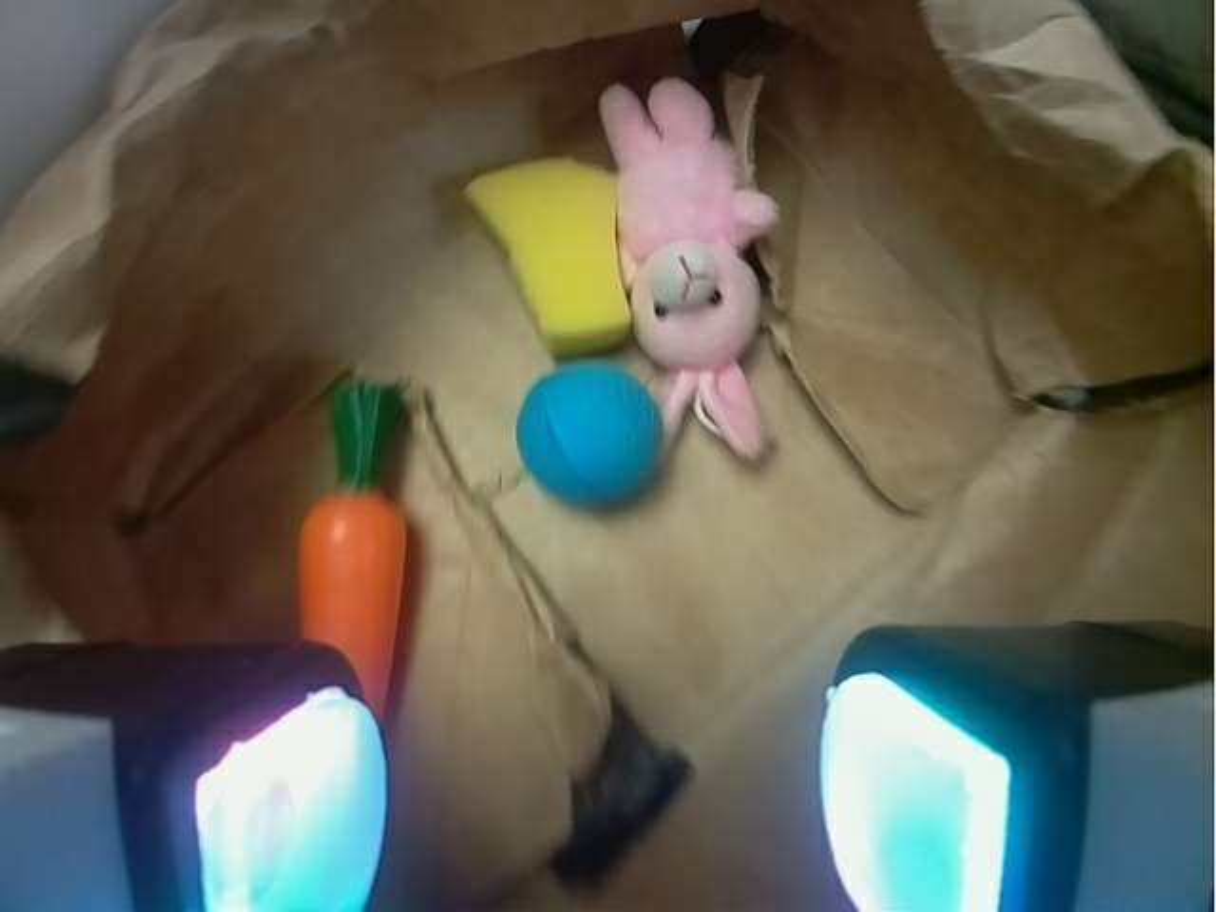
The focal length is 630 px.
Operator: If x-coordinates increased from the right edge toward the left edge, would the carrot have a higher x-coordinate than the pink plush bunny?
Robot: yes
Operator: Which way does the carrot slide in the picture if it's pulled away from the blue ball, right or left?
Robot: left
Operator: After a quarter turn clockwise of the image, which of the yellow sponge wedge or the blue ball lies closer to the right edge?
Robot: the yellow sponge wedge
